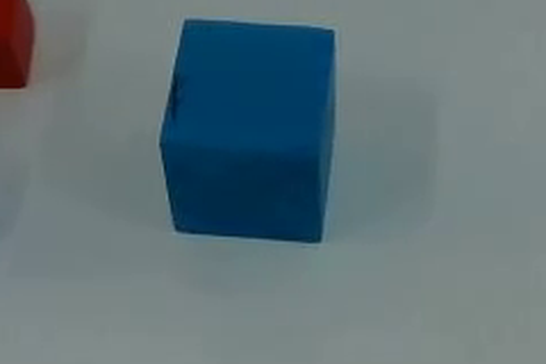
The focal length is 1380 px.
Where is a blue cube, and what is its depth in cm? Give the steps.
Position in the image: (249, 126)
Endpoints: (239, 234), (255, 26)
Size in pixels = √((255 − 239)² + (234 − 26)²) = 209 px
True size ≈ 6.7 cm
Depth = focal length × true size / size in pixels = 1380 × 6.7 / 209 = 44.2 cm
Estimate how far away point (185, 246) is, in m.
0.449
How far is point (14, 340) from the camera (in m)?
0.426
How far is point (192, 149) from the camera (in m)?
0.415
